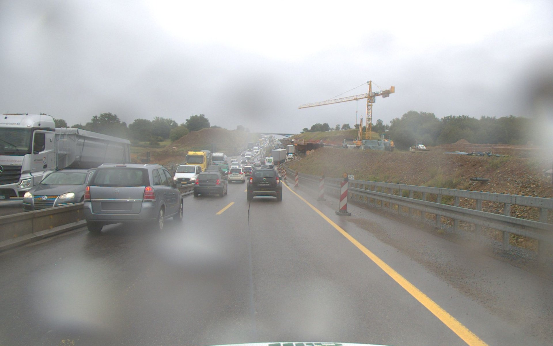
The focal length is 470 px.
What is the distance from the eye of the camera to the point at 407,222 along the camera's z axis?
1498 centimetres

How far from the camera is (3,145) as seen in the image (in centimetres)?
1818

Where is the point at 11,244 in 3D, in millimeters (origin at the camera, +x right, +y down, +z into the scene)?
(-5008, 1307, 8646)

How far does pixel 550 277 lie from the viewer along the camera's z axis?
7.23m

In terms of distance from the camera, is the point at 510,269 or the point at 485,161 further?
the point at 485,161

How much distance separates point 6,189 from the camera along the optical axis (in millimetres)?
18003

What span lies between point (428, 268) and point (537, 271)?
1897 mm

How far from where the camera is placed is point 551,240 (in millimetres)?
7935

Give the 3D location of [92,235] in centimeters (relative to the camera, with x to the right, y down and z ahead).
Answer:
(-430, 142, 1058)

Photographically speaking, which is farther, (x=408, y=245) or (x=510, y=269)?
(x=408, y=245)

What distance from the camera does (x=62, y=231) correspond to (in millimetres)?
10006

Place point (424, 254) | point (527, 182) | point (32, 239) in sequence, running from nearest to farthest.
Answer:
point (424, 254) < point (32, 239) < point (527, 182)

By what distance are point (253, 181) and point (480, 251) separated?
14.8 metres

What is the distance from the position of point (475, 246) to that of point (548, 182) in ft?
39.9

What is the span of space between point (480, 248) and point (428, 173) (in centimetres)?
2619

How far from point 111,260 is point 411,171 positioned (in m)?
32.6

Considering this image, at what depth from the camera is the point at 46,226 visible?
9887 mm

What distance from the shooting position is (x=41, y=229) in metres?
9.82

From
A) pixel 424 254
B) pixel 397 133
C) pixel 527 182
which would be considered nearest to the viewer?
pixel 424 254

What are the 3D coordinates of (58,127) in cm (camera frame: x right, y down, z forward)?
(-942, -170, 1969)

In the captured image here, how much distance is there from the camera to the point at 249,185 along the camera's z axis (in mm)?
22898

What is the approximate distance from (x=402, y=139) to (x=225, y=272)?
37.5 ft
